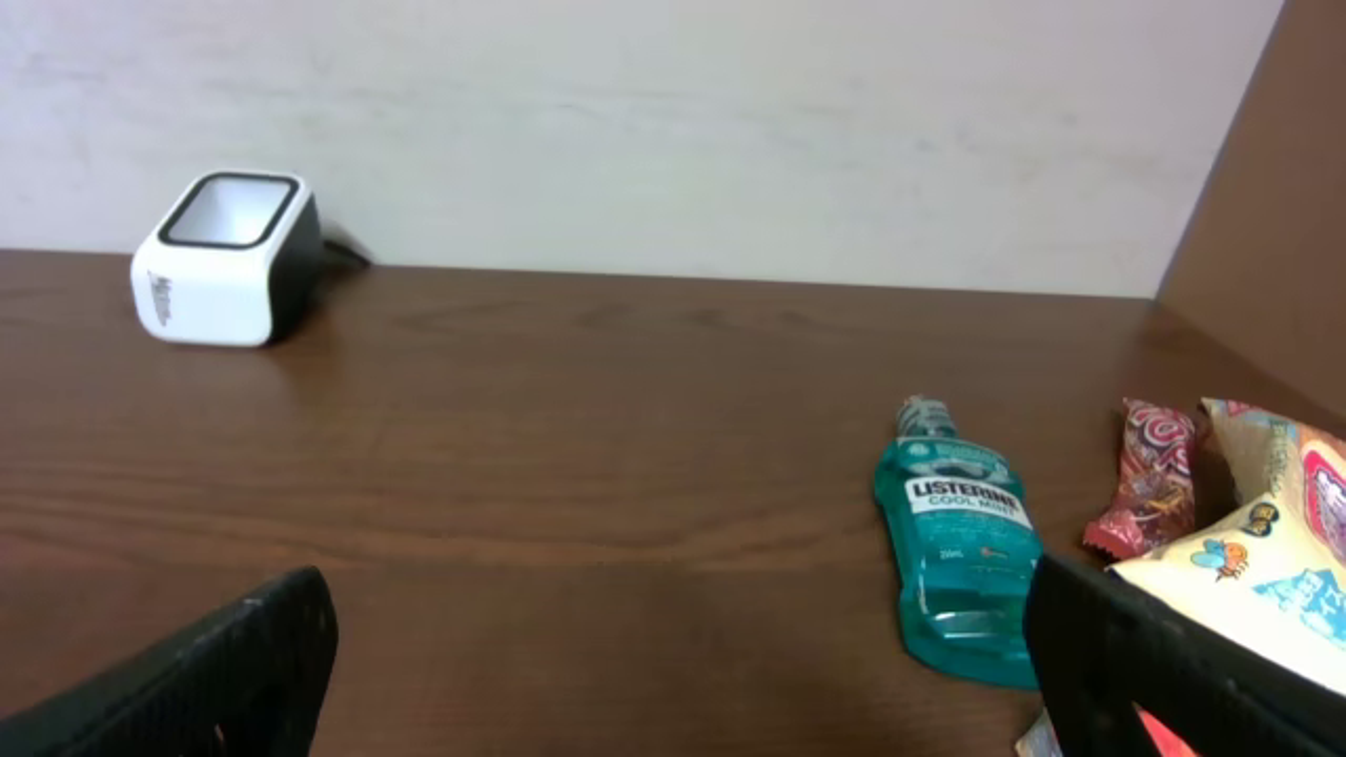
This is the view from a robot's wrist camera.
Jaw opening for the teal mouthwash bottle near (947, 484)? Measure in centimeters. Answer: 6.7 centimeters.
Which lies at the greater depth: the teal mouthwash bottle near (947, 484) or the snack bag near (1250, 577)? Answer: The teal mouthwash bottle.
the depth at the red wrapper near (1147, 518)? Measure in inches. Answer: 13.5 inches.
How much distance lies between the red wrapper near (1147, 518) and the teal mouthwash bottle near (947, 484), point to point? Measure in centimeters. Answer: 10.6 centimeters.
